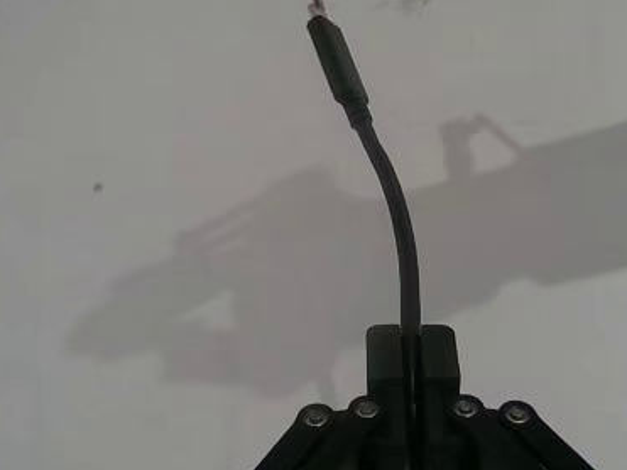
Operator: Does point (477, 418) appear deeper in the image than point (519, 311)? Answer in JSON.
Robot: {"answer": false}
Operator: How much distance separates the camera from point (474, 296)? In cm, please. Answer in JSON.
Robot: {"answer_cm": 25.5}
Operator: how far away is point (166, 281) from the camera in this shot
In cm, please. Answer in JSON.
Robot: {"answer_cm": 31.0}
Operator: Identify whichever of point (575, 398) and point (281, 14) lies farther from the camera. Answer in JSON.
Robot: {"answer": "point (281, 14)"}
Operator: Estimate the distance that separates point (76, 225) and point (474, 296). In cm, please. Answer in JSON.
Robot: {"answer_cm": 20.5}
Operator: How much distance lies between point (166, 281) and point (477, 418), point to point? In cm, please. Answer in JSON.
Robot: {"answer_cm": 19.8}
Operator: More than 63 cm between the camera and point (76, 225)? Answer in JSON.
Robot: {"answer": false}
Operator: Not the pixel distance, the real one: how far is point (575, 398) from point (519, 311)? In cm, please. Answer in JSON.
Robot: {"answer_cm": 3.9}
